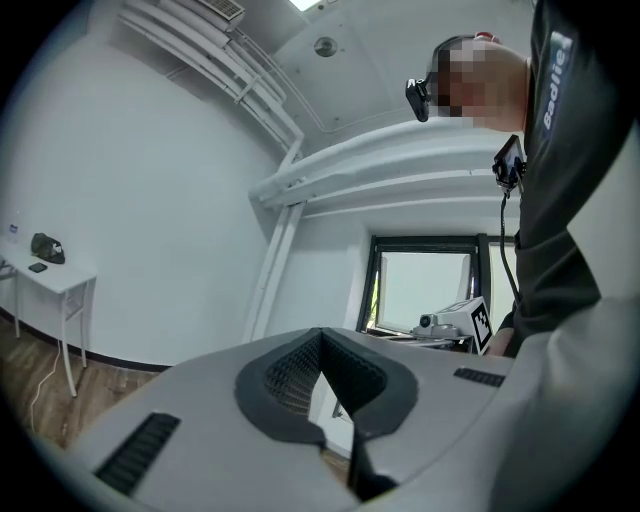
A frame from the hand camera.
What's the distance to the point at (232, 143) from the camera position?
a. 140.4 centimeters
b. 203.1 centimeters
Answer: a.
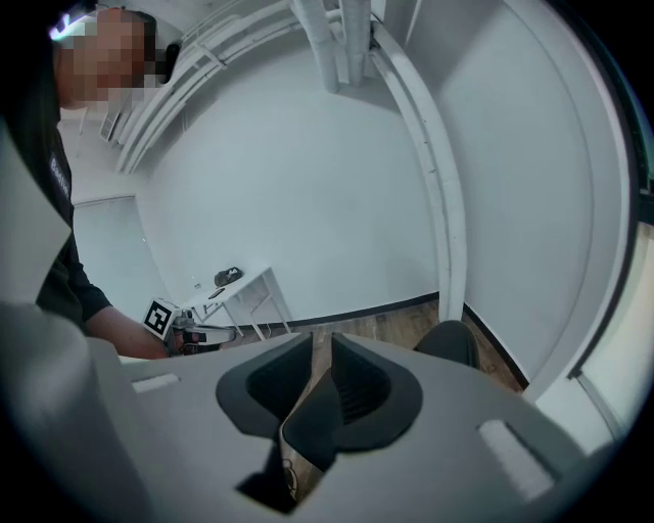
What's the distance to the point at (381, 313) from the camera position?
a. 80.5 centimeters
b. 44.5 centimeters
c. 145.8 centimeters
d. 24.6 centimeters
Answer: c.
